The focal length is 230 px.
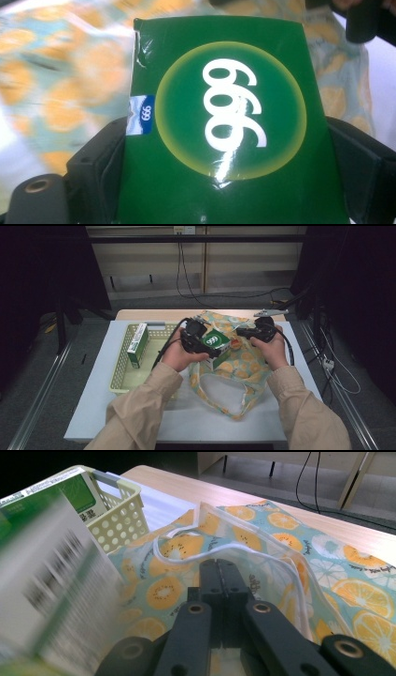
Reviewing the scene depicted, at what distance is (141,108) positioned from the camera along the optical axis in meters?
0.077

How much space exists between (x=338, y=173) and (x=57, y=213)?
77 mm

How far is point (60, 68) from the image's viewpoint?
265mm

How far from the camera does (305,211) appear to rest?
0.217 feet

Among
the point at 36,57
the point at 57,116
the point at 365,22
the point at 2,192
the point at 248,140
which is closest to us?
the point at 248,140

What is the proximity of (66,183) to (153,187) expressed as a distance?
0.023m

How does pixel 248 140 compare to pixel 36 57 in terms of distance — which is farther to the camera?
pixel 36 57

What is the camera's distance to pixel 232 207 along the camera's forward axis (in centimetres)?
6.5

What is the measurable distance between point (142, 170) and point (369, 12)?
0.206 metres

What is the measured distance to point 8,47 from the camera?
27.4cm

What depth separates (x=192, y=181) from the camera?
68mm

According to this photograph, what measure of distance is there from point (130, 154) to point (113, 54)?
24.1 cm

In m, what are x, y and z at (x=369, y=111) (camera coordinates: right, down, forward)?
(0.224, -0.001, 0.295)

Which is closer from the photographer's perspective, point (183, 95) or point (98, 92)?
point (183, 95)

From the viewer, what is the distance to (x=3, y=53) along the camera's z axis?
0.268 metres

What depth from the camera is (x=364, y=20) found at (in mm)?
182

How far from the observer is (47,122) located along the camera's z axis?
237 millimetres

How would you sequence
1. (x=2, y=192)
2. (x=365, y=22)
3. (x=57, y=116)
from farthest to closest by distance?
1. (x=57, y=116)
2. (x=2, y=192)
3. (x=365, y=22)

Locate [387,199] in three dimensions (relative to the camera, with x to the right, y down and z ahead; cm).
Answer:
(5.1, 2.4, 6.1)

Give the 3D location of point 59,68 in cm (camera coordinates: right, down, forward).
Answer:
(-15.7, -4.9, 26.5)

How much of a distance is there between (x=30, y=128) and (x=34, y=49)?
10.1cm

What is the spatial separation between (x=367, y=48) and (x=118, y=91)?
368 millimetres

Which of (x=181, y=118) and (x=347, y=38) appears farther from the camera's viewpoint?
(x=347, y=38)
